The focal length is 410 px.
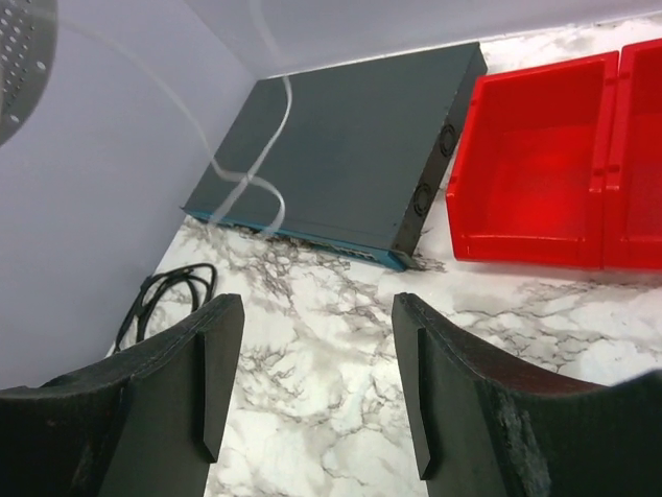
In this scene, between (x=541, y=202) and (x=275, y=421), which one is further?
(x=275, y=421)

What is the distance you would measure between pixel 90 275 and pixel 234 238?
0.949 feet

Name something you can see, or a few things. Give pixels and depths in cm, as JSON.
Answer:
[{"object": "dark box", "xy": [352, 143], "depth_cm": 53.5}]

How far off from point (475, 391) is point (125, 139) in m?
0.807

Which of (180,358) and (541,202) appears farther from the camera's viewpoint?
(541,202)

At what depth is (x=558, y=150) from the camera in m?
0.409

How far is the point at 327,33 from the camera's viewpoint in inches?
27.23

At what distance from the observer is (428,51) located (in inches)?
20.86

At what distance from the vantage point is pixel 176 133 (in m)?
0.801

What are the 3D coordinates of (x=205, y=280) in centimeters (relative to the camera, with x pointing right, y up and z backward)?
(-20.1, -5.1, -65.6)

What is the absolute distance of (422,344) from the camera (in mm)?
105

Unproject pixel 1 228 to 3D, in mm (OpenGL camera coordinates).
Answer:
(-510, 31, -630)

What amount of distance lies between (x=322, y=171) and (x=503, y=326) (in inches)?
11.76

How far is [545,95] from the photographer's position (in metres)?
0.391

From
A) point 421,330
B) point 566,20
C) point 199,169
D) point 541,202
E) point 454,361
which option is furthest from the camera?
point 199,169

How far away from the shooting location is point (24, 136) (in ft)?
2.071

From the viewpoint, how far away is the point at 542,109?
1.331 feet

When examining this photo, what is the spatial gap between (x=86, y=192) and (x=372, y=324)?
0.563 m
